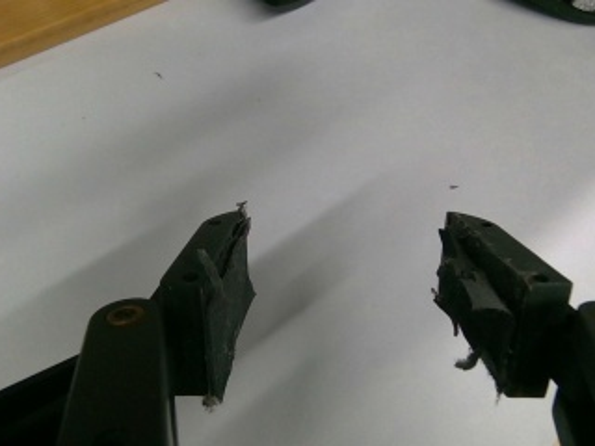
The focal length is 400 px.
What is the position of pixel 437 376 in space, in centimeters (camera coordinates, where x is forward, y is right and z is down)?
(15.8, 5.6, 6.1)

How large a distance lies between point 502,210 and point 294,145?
0.101 metres

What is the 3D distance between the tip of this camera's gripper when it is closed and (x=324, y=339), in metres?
0.056

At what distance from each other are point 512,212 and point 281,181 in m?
0.109

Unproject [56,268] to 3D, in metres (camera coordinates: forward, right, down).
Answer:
(0.139, -0.082, 0.016)

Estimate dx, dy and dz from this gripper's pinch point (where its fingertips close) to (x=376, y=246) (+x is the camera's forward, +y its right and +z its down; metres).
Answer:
(0.054, 0.019, 0.003)

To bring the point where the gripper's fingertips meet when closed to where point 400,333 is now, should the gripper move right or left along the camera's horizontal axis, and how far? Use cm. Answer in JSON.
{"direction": "right", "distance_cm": 2.7}

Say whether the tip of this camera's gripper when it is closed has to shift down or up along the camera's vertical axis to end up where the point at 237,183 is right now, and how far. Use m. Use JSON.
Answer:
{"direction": "up", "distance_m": 0.022}

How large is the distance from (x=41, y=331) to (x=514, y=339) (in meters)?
0.139

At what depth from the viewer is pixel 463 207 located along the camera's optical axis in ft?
0.589

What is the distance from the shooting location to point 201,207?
0.509 ft

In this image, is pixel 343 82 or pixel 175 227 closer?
pixel 175 227

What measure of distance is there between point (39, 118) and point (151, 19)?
2.38 inches

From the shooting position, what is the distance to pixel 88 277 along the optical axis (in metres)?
0.141

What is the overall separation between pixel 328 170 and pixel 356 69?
53 mm

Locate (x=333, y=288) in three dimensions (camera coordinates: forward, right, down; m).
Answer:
(0.158, 0.014, 0.026)

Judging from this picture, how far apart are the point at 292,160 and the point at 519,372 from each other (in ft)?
0.387

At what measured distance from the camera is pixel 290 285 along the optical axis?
155 mm

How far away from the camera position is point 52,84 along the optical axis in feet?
0.505

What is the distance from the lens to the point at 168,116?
0.527 ft

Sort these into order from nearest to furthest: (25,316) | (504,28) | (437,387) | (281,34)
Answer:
1. (25,316)
2. (437,387)
3. (281,34)
4. (504,28)

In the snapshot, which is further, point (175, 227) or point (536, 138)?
point (536, 138)

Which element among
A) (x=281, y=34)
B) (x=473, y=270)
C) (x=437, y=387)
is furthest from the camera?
(x=281, y=34)

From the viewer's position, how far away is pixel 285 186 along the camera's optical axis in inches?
6.46

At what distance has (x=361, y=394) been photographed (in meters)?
0.150

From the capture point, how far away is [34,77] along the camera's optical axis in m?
0.153

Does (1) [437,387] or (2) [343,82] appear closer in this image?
(1) [437,387]
